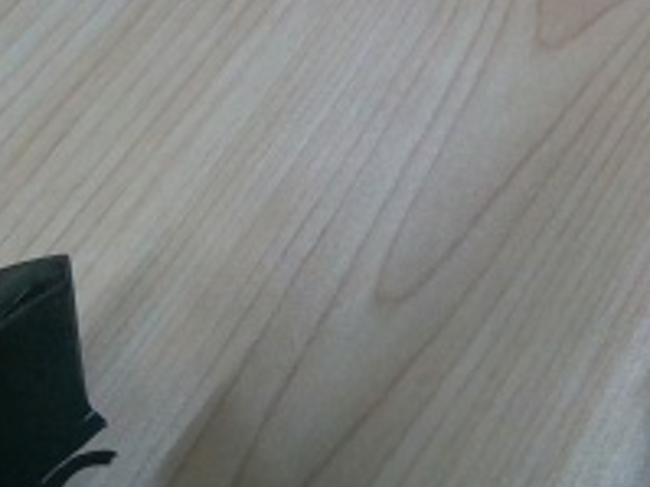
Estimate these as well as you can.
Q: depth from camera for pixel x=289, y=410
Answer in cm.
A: 10.6 centimetres
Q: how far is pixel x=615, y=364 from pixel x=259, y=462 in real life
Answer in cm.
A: 5.4 centimetres
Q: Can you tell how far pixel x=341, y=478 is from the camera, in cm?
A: 10.0 centimetres
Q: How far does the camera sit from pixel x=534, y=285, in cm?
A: 10.9 centimetres
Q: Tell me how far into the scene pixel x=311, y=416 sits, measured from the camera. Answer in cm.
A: 10.5 centimetres
